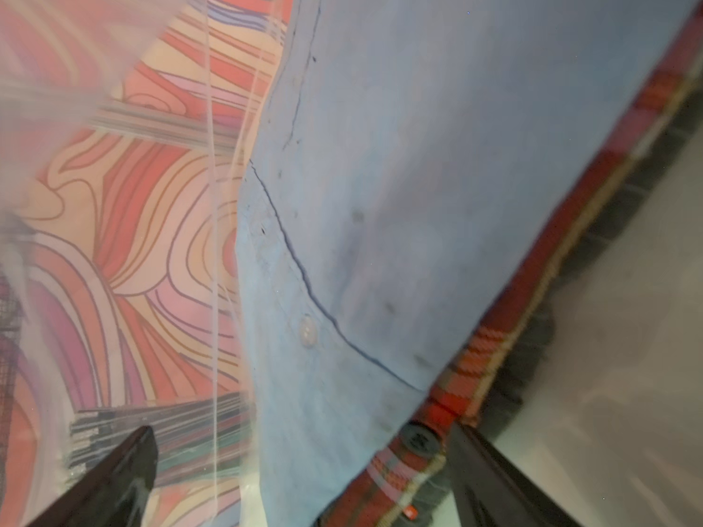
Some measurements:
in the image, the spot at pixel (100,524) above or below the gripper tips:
below
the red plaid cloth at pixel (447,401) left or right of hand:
right
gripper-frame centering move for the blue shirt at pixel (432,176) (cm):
3.3 to the right / 6.9 up
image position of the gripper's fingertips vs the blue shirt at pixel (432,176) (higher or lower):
lower
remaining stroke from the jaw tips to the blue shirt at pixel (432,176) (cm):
2.5
